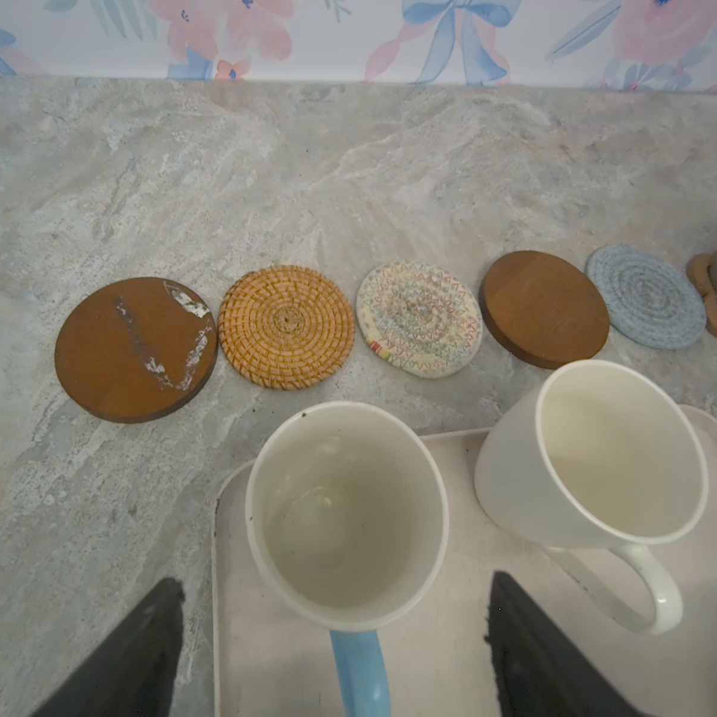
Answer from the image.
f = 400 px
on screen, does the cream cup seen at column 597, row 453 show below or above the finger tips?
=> above
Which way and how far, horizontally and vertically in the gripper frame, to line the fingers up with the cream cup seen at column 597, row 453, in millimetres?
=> 158 mm right, 58 mm down
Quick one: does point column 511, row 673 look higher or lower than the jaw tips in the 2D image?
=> lower
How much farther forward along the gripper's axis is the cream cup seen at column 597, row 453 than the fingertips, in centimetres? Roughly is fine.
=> 12 cm
